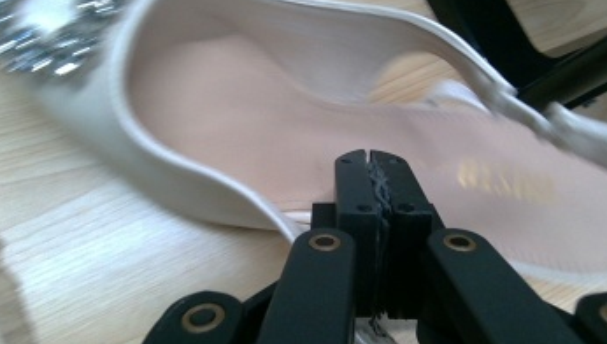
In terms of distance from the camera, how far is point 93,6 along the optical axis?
0.479ft

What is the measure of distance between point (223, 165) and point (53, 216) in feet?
0.199

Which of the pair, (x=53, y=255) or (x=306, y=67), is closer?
(x=53, y=255)

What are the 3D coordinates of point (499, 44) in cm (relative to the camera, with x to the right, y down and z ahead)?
(10.0, -6.5, 18.7)

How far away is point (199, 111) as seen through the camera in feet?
0.495

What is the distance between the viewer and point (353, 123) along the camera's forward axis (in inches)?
6.45

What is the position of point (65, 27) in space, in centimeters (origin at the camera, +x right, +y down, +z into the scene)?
(-8.6, -5.3, 14.5)

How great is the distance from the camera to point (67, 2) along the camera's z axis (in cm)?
14.7

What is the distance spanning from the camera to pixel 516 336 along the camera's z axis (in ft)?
0.162

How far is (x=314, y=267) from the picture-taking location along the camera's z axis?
0.067 metres

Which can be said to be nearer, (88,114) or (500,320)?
(500,320)

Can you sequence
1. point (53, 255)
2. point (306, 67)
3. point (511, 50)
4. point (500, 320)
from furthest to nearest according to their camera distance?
point (511, 50) > point (306, 67) > point (53, 255) > point (500, 320)

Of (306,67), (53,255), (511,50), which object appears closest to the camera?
(53,255)

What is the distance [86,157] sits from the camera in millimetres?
146

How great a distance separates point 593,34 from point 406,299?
0.788 feet

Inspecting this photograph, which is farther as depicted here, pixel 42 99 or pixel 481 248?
pixel 42 99

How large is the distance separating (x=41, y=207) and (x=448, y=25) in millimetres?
198

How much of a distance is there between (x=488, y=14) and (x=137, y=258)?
0.199 metres

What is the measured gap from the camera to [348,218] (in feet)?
0.262

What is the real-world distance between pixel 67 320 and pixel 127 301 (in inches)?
0.72

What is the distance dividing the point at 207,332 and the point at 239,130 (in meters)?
0.108

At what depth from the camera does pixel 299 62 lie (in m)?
0.157

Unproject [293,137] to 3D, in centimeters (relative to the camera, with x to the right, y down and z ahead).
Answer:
(-0.4, -1.4, 16.0)
